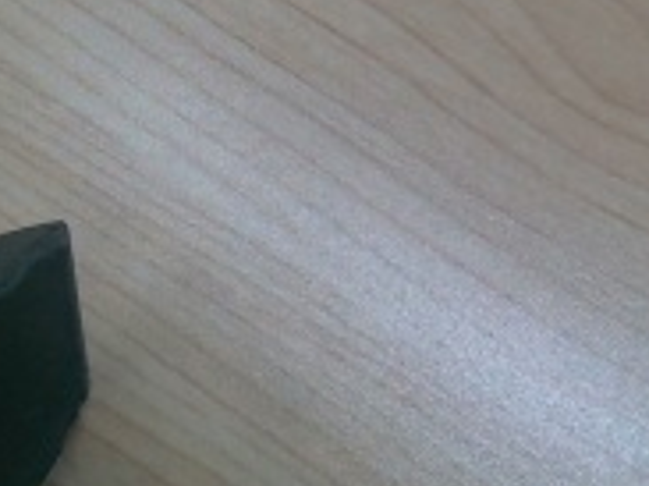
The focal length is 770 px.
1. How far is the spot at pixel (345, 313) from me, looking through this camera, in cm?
It's about 10.2 centimeters away.
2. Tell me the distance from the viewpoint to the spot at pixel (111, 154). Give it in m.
Roughly 0.115 meters from the viewpoint.
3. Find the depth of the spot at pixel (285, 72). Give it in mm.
Approximately 118 millimeters.
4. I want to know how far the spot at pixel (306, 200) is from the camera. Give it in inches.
Around 4.3 inches.
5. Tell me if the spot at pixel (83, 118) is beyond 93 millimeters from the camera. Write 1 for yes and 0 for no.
1
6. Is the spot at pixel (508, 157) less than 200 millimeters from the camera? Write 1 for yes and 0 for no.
1
